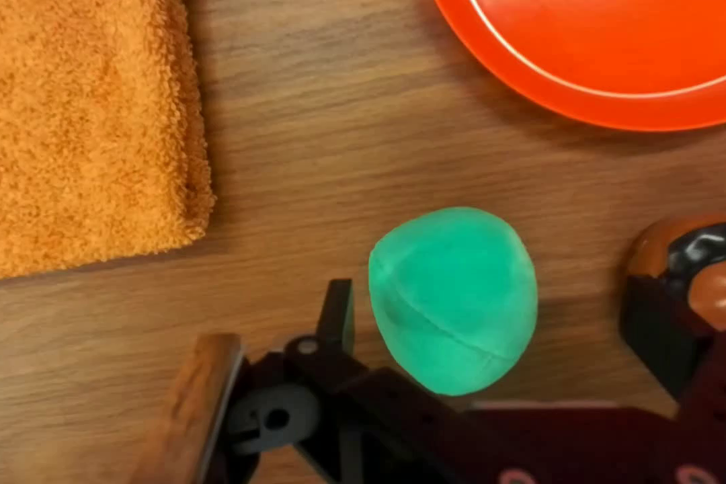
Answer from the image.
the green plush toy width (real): 0.06 m.
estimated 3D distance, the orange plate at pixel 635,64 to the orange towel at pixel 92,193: 0.23 m.
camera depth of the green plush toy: 0.17 m.
